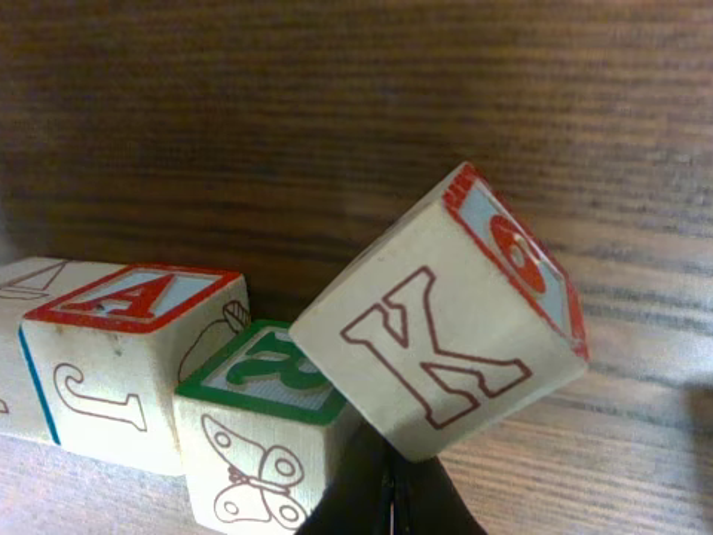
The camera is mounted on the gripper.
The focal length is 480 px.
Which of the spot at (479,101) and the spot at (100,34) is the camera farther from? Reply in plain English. The spot at (100,34) sits farther back.
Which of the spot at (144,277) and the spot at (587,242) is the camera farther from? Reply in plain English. The spot at (144,277) sits farther back.
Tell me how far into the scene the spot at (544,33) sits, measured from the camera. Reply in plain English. Depth: 7.2 centimeters.
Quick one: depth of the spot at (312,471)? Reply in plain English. I'd estimate 7.9 centimeters.
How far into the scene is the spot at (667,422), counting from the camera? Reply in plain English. Looks like 8.7 centimeters.
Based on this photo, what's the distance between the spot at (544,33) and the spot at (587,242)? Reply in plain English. 3.5 centimeters
